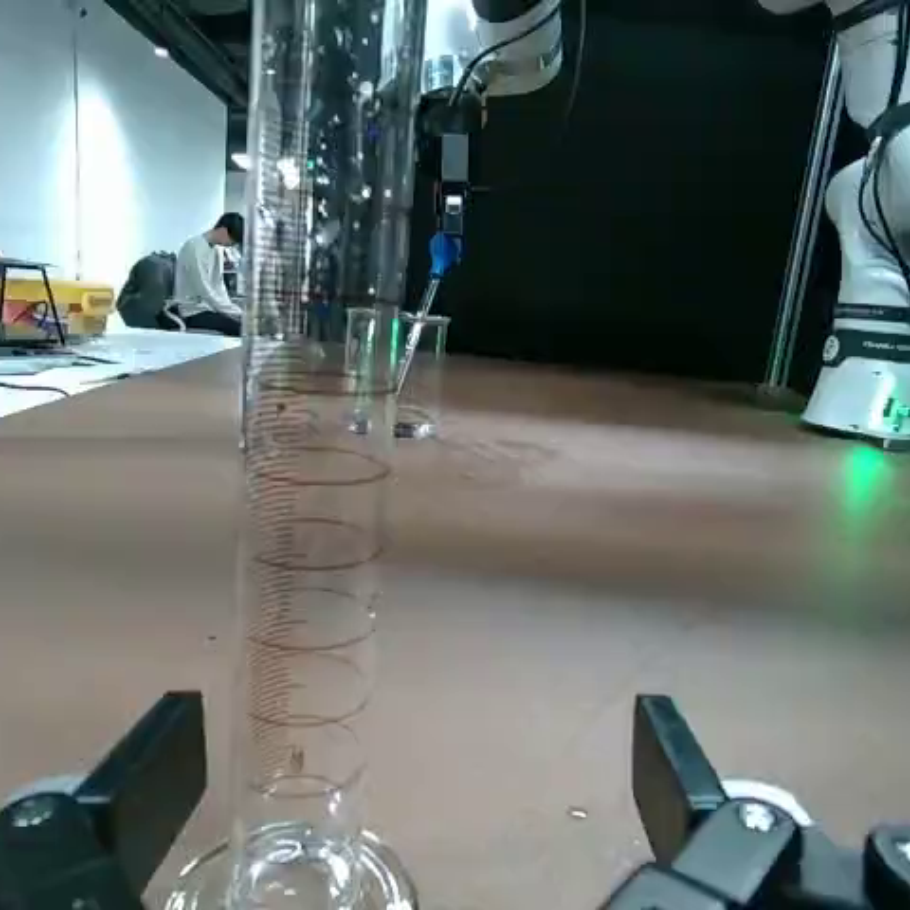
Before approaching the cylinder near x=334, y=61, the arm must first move 11 mm left and 119 mm up.
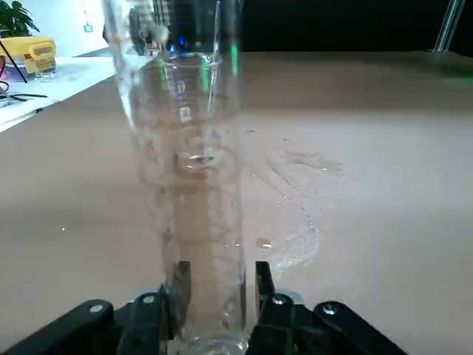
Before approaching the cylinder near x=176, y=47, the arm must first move 15 mm left and 108 mm up.
